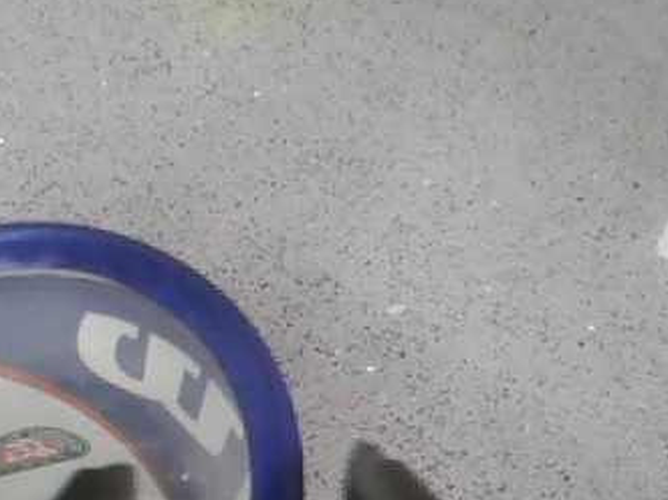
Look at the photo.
<question>What's the distance to the spot at (247, 222) from the camera position? (in inches) Roughly is fine.</question>
<answer>16</answer>
<question>Camera distance of the spot at (360, 335)? (in inches) Roughly is fine.</question>
<answer>15</answer>
<question>Range to the spot at (495, 442)? (in inches) Roughly is fine.</question>
<answer>15</answer>
<question>I'd like the distance from the camera to the spot at (267, 287). (in inches) Roughly is fine.</question>
<answer>15</answer>
<question>How far would I have to move to get from the spot at (495, 442) to the spot at (247, 222) in a straight line? (in inches) Roughly is fine.</question>
<answer>5</answer>
<question>Find the depth of the spot at (257, 25). (in inches) Roughly is fine.</question>
<answer>17</answer>
